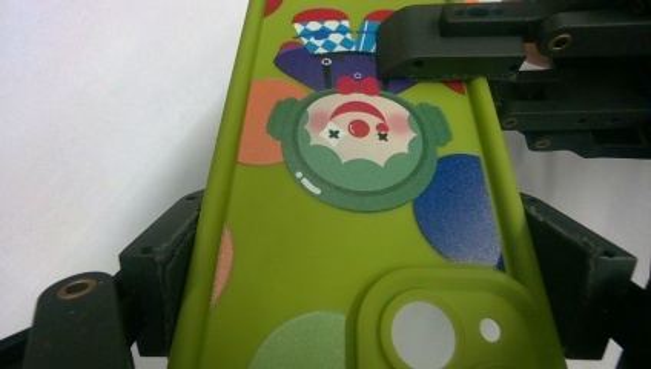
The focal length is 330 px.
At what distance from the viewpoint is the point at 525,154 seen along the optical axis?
0.219m

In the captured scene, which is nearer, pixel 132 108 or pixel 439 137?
pixel 439 137

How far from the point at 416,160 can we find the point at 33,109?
23.6 centimetres

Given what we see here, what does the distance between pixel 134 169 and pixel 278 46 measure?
13.9 centimetres

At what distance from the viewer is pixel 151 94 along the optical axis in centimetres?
21.1

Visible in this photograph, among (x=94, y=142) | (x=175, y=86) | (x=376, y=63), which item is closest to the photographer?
(x=376, y=63)

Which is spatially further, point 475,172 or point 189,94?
point 189,94

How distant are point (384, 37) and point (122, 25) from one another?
8.90 inches

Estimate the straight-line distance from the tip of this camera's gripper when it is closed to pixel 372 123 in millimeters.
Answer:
38

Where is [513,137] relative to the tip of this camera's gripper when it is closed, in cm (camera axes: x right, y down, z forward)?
(11.7, -3.9, 10.9)

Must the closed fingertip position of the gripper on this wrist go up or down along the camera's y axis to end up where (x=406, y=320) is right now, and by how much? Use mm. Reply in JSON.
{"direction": "down", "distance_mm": 17}

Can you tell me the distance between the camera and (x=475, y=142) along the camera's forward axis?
81 mm

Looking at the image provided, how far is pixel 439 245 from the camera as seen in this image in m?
0.070

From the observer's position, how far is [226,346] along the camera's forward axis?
61 millimetres

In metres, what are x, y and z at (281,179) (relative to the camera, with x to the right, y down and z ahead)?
(-0.010, -0.001, 0.076)

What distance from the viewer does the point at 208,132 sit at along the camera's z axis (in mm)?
204

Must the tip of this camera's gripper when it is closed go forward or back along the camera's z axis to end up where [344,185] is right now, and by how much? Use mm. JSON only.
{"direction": "back", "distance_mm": 39}

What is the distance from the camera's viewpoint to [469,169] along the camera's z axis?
78mm

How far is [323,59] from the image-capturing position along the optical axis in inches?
3.60

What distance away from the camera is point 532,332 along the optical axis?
6.1 centimetres

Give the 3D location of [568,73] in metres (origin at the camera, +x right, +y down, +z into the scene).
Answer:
(0.084, -0.039, 0.114)

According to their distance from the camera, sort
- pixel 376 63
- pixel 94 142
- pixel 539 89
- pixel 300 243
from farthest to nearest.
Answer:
pixel 94 142 > pixel 539 89 > pixel 376 63 > pixel 300 243

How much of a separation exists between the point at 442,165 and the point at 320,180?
29mm

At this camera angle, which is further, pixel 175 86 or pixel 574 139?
pixel 175 86

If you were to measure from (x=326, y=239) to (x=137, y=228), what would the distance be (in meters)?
0.147

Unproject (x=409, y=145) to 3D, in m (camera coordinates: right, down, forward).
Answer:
(0.020, -0.009, 0.080)
